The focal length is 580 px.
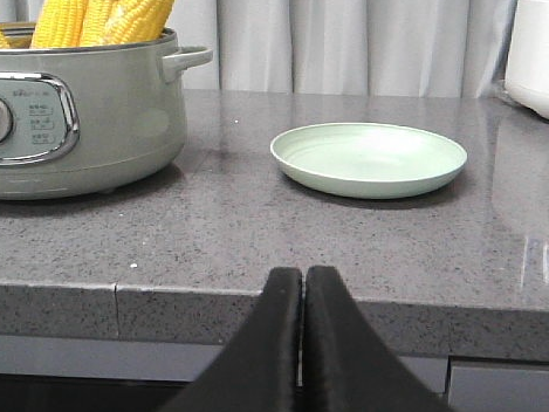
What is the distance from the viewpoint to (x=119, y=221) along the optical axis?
48.8cm

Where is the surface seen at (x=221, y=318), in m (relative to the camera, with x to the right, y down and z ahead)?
(-0.034, 0.075, 0.395)

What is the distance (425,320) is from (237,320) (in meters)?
0.124

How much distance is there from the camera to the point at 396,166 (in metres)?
0.592

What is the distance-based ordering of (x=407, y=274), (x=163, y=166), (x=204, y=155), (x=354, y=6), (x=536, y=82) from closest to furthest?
(x=407, y=274) < (x=163, y=166) < (x=204, y=155) < (x=536, y=82) < (x=354, y=6)

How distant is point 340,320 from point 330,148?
1.814ft

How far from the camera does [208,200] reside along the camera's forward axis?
0.529 metres

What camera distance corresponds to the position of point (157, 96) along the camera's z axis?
0.523 m

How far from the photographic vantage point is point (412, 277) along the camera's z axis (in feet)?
1.323

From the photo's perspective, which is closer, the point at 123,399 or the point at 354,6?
the point at 123,399

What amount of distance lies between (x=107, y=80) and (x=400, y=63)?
0.593 metres

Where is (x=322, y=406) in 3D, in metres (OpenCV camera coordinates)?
(0.007, 0.027, 0.082)

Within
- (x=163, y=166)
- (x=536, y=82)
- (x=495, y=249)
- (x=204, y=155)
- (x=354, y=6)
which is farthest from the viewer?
(x=354, y=6)

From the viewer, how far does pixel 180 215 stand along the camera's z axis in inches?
19.59

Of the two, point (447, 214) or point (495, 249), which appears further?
point (447, 214)

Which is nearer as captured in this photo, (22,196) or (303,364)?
(303,364)

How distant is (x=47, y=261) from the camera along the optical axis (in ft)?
1.401

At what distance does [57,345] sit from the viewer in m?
0.428

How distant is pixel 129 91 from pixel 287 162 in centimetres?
17.5

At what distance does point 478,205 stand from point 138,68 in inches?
12.71

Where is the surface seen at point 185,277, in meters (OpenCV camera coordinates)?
(-0.060, 0.049, 0.405)

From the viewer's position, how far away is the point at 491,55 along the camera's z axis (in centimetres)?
91.1

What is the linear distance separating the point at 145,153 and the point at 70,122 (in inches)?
2.91
